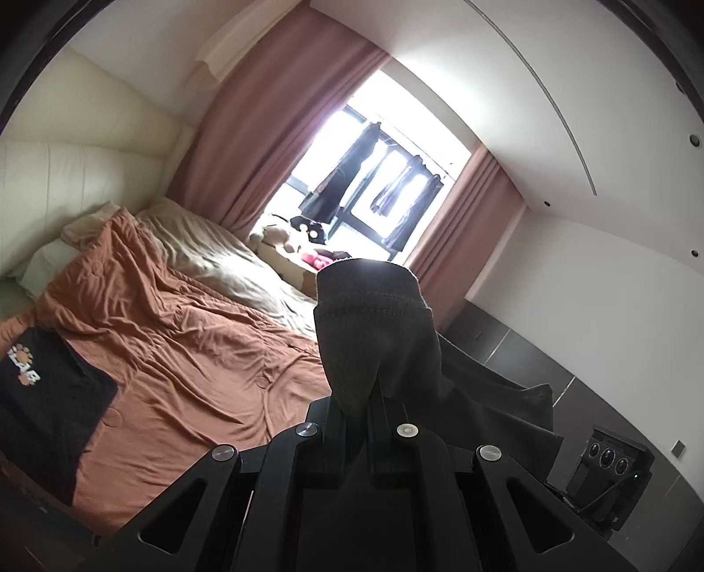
The camera is separated from the rumpled brown cover at [185, 352] by 0.718 metres.
The range offset of point [310, 366] beyond the dark grey fleece garment at [374, 335] is 1.014 metres.
The depth of point [140, 298] is 0.651 metres.
Along the camera's viewing axis, point [165, 154] is 1.087 metres out.
Point [375, 130] lies at roughly 1.832 metres from the camera.
Measured in 3D, the distance from the rumpled brown cover at [185, 352] to the dark grey fleece garment at [374, 335] is 0.823 metres.
